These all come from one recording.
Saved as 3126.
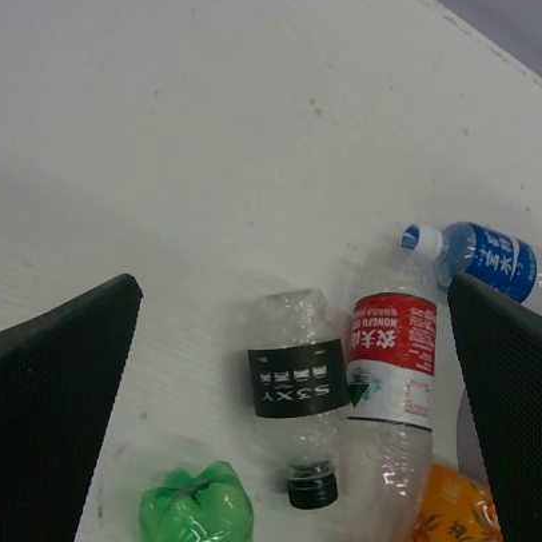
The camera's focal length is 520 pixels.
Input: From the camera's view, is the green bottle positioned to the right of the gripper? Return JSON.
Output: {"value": false}
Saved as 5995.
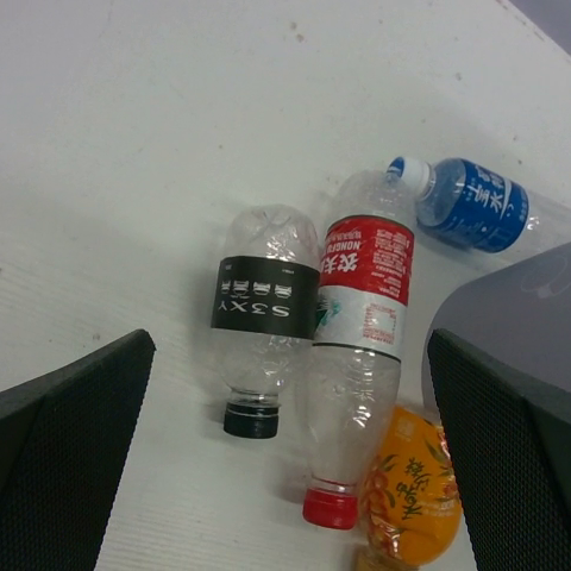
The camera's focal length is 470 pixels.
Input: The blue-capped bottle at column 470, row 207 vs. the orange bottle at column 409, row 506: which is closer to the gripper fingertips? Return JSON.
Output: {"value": "orange bottle"}
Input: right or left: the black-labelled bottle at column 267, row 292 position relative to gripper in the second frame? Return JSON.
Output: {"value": "left"}
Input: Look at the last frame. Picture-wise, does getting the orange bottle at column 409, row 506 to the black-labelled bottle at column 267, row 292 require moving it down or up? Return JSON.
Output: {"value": "up"}
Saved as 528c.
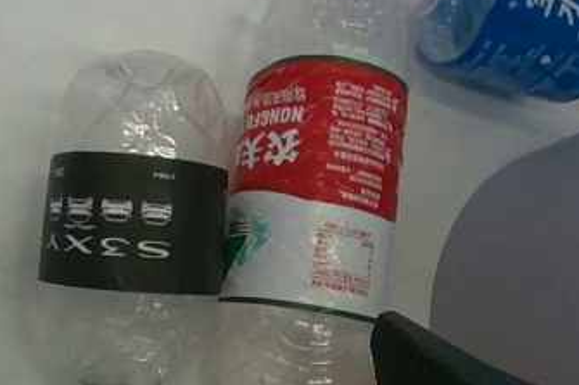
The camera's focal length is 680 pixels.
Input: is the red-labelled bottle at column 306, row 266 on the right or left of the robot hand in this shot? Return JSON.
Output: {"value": "right"}
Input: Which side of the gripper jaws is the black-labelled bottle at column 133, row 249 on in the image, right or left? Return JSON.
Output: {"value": "left"}
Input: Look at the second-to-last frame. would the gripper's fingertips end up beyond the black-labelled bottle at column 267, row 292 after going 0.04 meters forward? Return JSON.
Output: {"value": false}
